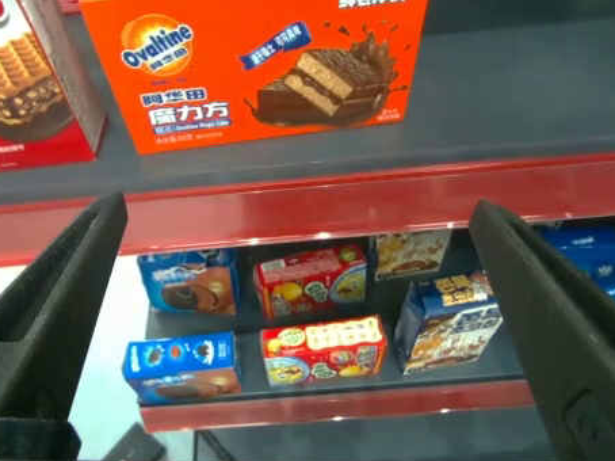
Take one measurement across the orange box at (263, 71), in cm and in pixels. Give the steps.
Actual size ≈ 14.7 cm
Opposite edges: (104, 71), (412, 71)
Apparent size = 412 - 104 = 308 px
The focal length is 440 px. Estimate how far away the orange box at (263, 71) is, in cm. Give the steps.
Depth = focal length * actual size / apparent size = 440 * 14.7 / 308 = 21.0 cm
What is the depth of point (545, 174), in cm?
21.8
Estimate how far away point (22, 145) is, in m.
0.217
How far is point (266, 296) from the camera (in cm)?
52.0
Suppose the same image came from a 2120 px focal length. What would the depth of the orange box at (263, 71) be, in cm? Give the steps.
Depth = focal length * actual size / apparent size = 2120 * 14.7 / 308 = 101.2 cm
